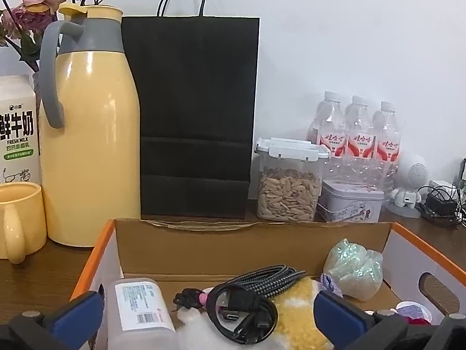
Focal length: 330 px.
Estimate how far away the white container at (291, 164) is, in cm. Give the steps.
True span ~ 10.1 cm
Opposite edges: (259, 177), (321, 183)
Span in pixels = sqrt((321 - 259)**2 + (183 - 177)**2) = 62 px
Distance = focal length * true span / span in pixels = 330 * 10.1 / 62 = 53.8 cm
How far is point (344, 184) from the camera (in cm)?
56.2
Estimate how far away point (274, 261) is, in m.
0.358
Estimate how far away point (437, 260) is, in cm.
27.7
